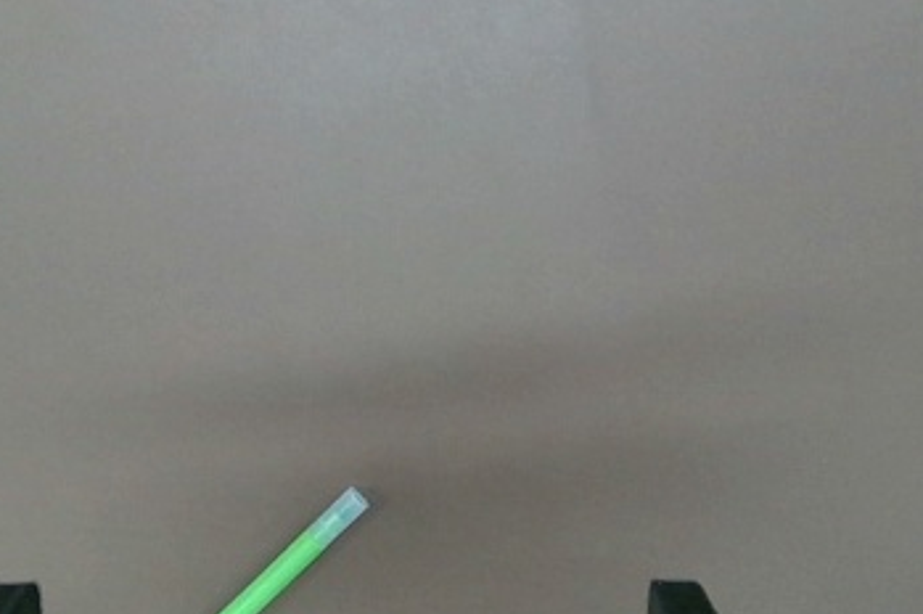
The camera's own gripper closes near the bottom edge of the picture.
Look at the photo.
How far to go forward till I'm level with the green pen near column 294, row 559? In cm, please. No need to be exact. -> 41 cm along the approach axis.
sideways offset the green pen near column 294, row 559 vs gripper
In cm, please. No need to be exact. -> From here, 6 cm left.
